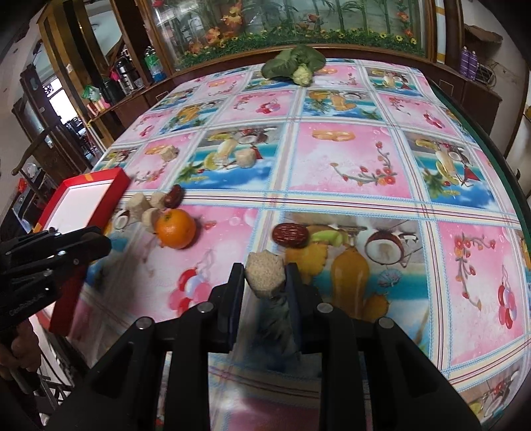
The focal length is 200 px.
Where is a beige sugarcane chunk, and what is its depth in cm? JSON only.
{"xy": [265, 274], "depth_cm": 10.9}
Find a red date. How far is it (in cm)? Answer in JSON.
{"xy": [289, 234], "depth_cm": 14.6}
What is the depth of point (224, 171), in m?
0.226
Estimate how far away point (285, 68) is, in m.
0.336
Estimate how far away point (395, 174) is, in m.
0.174
